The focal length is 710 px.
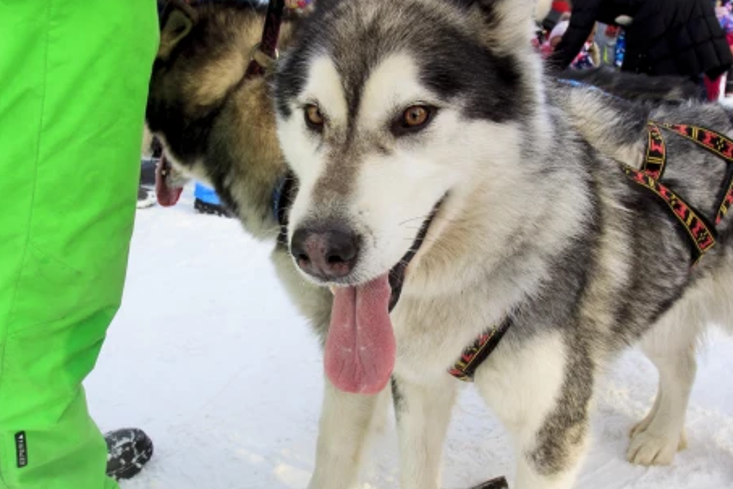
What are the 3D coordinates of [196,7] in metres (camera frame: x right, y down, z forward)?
(-0.49, -0.69, 2.07)

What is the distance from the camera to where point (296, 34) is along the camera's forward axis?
1.74m

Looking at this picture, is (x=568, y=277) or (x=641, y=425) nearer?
(x=568, y=277)

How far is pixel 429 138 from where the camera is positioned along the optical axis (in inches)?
55.9

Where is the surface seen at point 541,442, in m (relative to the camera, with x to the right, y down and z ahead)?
(0.41, 0.46, 1.65)

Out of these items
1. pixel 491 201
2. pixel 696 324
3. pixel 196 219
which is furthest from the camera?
pixel 196 219

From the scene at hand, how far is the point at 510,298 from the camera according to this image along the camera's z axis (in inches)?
62.1

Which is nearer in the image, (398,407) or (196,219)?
(398,407)

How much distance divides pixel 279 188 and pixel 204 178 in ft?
1.13

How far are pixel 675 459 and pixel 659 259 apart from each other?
0.93m

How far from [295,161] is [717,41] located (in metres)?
4.42

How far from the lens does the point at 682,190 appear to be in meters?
2.04

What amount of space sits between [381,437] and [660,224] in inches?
47.4

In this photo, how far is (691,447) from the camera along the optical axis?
260 cm

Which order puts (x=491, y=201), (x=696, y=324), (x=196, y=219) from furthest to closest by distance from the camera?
(x=196, y=219), (x=696, y=324), (x=491, y=201)

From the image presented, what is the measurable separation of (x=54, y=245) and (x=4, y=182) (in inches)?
6.5

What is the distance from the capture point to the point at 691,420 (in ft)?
9.19

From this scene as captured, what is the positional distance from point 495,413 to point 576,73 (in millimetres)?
1908

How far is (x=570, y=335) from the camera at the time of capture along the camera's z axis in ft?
5.50

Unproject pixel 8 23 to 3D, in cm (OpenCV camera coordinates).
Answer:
(-73, -45, 145)

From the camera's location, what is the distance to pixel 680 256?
2.03m

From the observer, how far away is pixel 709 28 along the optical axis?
4.96 metres
